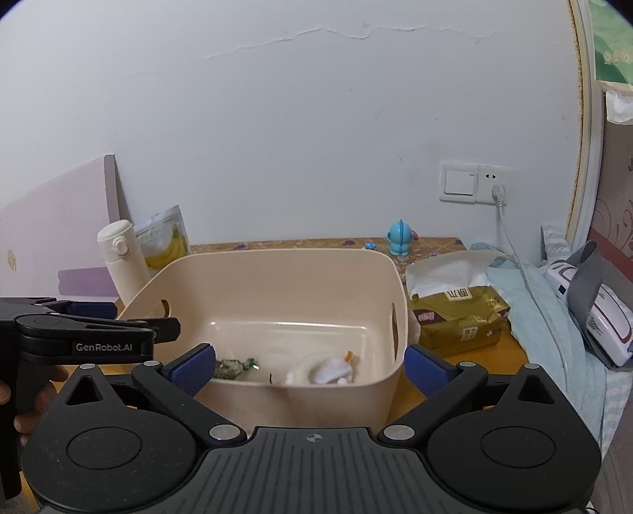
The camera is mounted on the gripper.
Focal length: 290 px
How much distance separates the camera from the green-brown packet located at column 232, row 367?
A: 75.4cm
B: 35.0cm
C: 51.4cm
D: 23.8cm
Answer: B: 35.0cm
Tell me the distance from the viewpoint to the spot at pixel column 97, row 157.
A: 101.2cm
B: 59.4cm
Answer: B: 59.4cm
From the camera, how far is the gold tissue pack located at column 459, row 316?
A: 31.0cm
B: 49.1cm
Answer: A: 31.0cm
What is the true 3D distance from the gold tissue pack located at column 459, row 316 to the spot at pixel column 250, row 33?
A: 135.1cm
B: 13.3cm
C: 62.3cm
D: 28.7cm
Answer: C: 62.3cm
